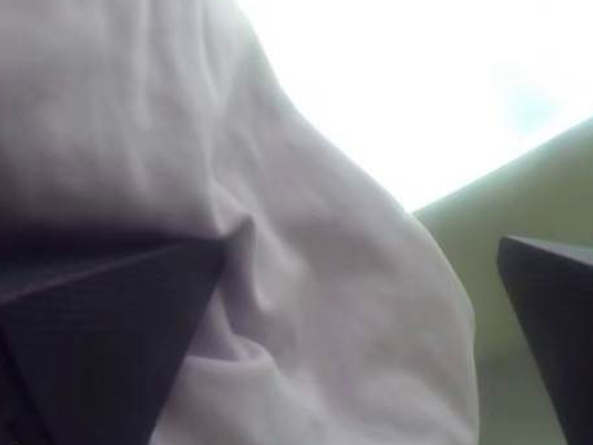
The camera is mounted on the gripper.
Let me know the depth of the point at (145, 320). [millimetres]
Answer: It's 78 millimetres away.
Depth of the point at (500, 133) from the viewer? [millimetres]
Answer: Looks like 551 millimetres.
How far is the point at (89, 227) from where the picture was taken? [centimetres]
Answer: Somewhere near 8.3 centimetres.
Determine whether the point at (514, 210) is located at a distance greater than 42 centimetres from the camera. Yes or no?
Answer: yes
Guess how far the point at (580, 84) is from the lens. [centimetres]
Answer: I'd say 46.8 centimetres.
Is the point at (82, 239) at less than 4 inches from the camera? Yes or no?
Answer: yes
